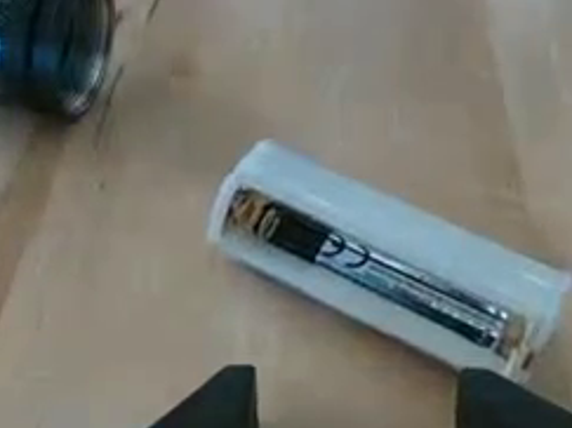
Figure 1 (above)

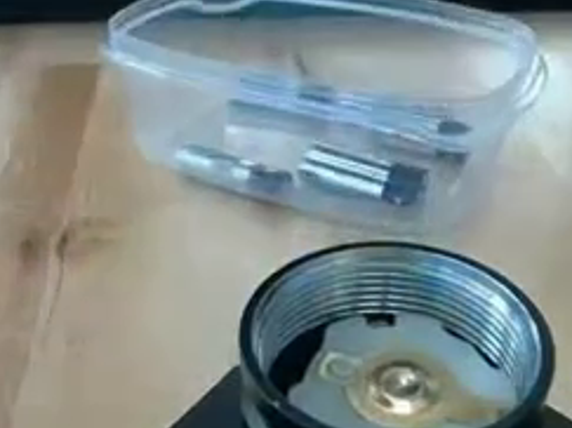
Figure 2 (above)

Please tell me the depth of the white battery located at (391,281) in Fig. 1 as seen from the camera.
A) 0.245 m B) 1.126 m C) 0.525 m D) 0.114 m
D)
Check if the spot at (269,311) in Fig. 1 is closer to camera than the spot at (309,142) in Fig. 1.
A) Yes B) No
A)
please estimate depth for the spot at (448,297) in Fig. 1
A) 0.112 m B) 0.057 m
A)
